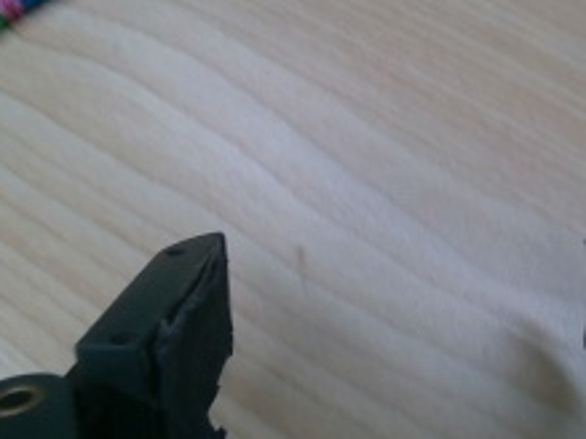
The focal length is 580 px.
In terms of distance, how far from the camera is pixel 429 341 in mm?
117

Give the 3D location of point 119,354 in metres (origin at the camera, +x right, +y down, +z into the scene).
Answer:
(-0.018, 0.014, 0.064)

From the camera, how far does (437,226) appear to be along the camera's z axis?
127 millimetres

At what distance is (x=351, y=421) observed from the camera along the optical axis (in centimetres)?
11.3

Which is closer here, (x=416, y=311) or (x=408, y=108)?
(x=416, y=311)

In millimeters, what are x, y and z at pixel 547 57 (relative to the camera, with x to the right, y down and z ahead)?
(65, -42, 143)

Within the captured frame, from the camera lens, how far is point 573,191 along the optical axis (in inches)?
5.02

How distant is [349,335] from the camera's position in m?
0.120

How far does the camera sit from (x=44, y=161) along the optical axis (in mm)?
144

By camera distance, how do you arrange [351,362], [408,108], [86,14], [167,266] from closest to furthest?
[167,266]
[351,362]
[408,108]
[86,14]

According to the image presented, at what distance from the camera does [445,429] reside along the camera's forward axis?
0.362 ft

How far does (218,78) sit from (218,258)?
72mm

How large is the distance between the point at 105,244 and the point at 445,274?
0.245ft

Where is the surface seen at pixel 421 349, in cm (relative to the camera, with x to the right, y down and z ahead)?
(2.7, 2.7, 11.7)

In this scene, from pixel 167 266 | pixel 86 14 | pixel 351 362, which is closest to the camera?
pixel 167 266

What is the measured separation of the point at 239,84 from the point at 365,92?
0.031 meters

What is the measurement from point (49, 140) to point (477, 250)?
103 millimetres

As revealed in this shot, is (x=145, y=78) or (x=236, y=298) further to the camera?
(x=145, y=78)

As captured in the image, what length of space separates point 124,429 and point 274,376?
0.177 ft

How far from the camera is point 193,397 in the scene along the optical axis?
7.7 cm

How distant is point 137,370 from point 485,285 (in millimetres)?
81

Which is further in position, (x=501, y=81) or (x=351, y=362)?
(x=501, y=81)

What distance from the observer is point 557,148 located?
13.2 cm
